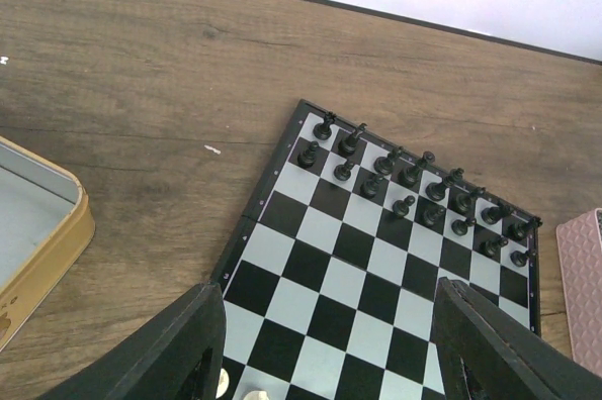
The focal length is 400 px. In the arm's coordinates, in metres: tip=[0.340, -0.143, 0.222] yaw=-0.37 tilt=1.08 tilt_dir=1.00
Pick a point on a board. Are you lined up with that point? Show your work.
Board: pixel (354, 269)
Going straight down, the gripper lands at: (223, 384)
Offset right in the picture ≈ 0.091 m
Offset up in the picture ≈ 0.084 m
Picture right, in the arm's axes = (cos(yaw), sin(yaw)) = (cos(-0.37), sin(-0.37)) = (0.932, -0.362)
Picture up, in the arm's axes = (-sin(yaw), cos(yaw)) = (0.362, 0.932)
Move = offset right × picture right + offset up × picture up = 0.091 × (0.932, -0.362) + 0.084 × (0.362, 0.932) = (0.115, 0.045) m
Target = tip + move = (0.340, -0.143) + (0.115, 0.045) = (0.455, -0.098) m
Distance to move = √(0.115² + 0.045²) = 0.123 m
Lined up (within 0.02 m)? 0.123 ≥ 0.02, so no
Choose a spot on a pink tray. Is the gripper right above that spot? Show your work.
Pink tray: pixel (582, 289)
Going straight down, the gripper lands at: (223, 384)
Offset right in the picture ≈ 0.333 m
Offset up in the picture ≈ 0.090 m
Picture right, in the arm's axes = (cos(yaw), sin(yaw)) = (cos(-0.37), sin(-0.37)) = (0.932, -0.362)
Picture up, in the arm's axes = (-sin(yaw), cos(yaw)) = (0.362, 0.932)
Move = offset right × picture right + offset up × picture up = 0.333 × (0.932, -0.362) + 0.090 × (0.362, 0.932) = (0.343, -0.037) m
Target = tip + move = (0.340, -0.143) + (0.343, -0.037) = (0.683, -0.180) m
Distance to move = √(0.343² + (-0.037)²) = 0.345 m
Lined up (within 0.02 m)? 0.345 ≥ 0.02, so no
